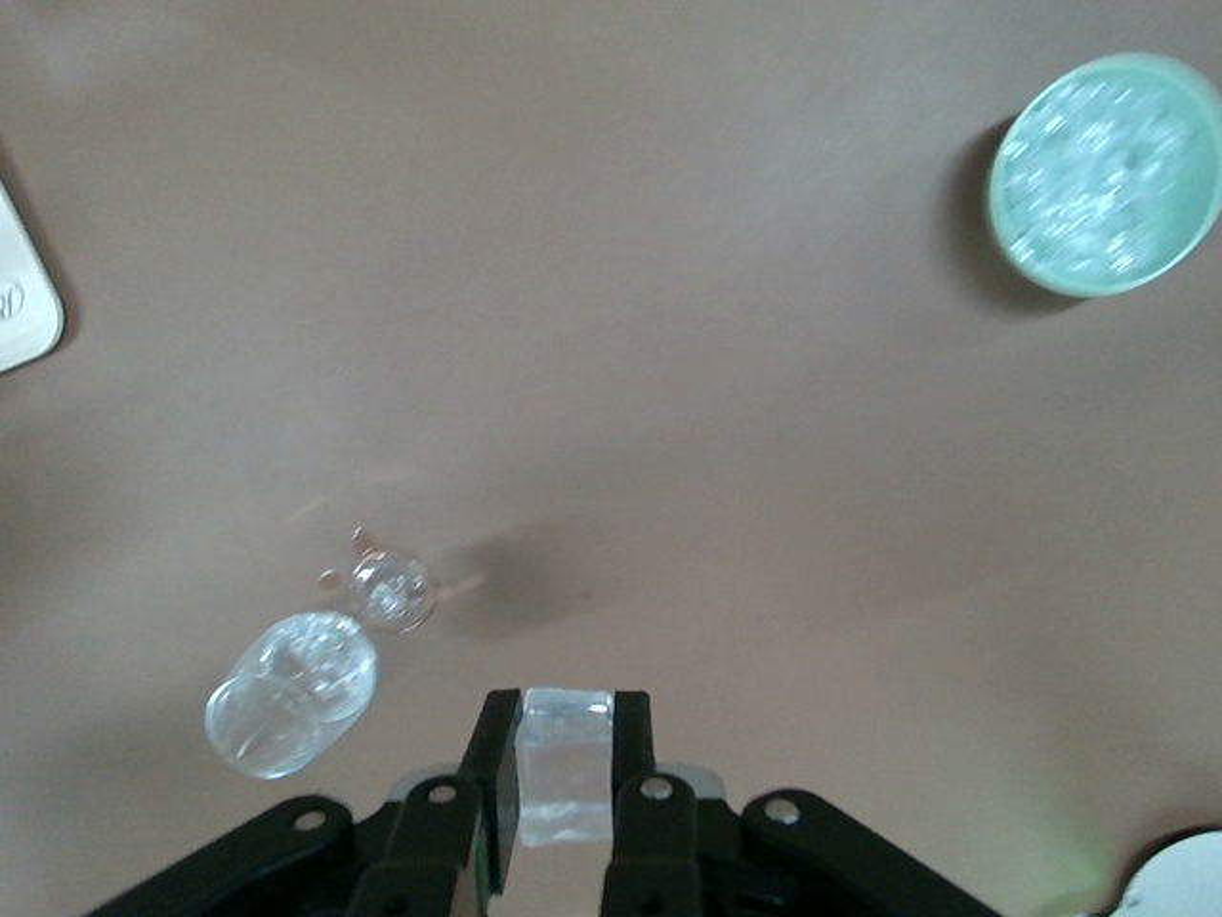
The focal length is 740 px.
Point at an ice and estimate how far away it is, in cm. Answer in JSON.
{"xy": [1093, 163], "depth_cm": 45.9}
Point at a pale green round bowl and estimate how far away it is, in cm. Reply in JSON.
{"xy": [1186, 211], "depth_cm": 45.0}
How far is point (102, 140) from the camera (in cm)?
53.8
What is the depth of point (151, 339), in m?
0.566
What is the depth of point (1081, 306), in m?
0.509
